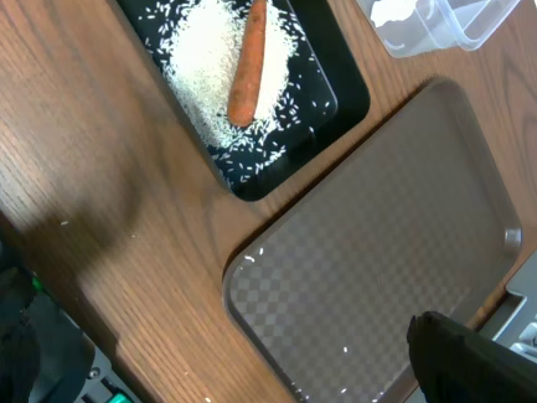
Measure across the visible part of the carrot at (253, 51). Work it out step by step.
Physical size: about 12.5 cm
Endpoints: (237, 125), (265, 1)
Size in the image = sqrt((265 - 237)^2 + (125 - 1)^2) = 127 px
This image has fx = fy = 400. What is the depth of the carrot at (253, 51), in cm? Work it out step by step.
Distance from the camera = focal length * physical size / size in the image = 400 * 12.5 / 127 = 39.4 cm
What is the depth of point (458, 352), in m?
0.07
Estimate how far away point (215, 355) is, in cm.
40.9
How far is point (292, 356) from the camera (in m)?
0.45
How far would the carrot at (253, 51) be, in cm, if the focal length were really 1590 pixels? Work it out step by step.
Distance from the camera = focal length * physical size / size in the image = 1590 * 12.5 / 127 = 156.5 cm
